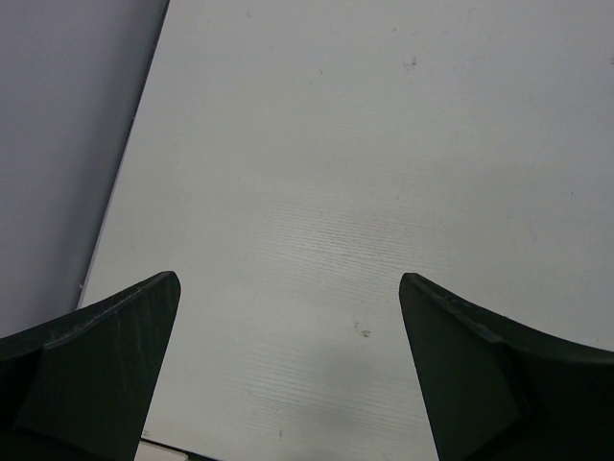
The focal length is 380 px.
Input: In this image, which is closer: the surface at x=343, y=86 or the surface at x=387, y=402?
[A] the surface at x=343, y=86 [B] the surface at x=387, y=402
Output: B
Input: Depth of the surface at x=508, y=283 from the viewer?
[A] 329 millimetres [B] 1859 millimetres [C] 585 millimetres [D] 1043 millimetres
Output: A
Input: How far from the surface at x=545, y=65 is the surface at x=343, y=86?
[A] 106 millimetres [B] 194 millimetres
Output: B
Input: Find the real distance, not the image one, between the surface at x=431, y=123 and the surface at x=445, y=202.
[A] 150 millimetres [B] 80 millimetres [C] 283 millimetres
Output: B
Input: What's the distance to the surface at x=445, y=202 from the camera position?
[A] 348 millimetres [B] 582 millimetres
Output: A
Input: Could you check if the surface at x=542, y=52 is closer to the camera than 800 millimetres?
[A] Yes [B] No
Output: A
